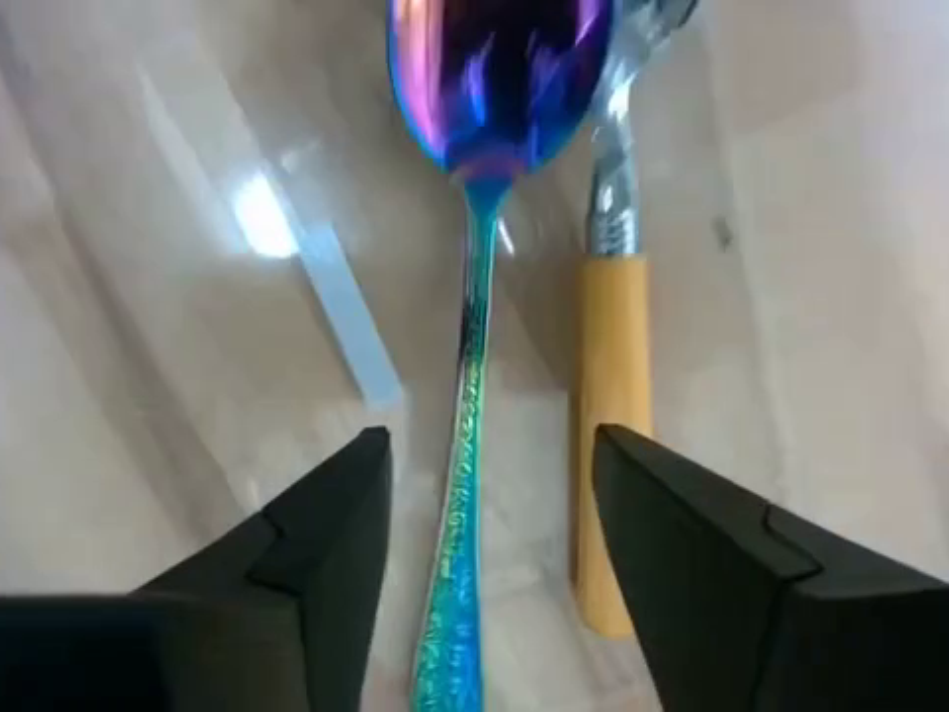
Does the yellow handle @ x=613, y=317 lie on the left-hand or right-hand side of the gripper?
right
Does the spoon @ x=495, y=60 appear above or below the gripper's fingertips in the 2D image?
above
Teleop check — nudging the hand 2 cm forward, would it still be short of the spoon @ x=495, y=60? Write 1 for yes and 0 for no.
1
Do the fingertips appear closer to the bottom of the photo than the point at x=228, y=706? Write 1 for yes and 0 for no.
0
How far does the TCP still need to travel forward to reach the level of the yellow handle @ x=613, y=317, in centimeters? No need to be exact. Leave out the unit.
4
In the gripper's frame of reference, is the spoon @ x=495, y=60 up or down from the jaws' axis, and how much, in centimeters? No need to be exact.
6 up
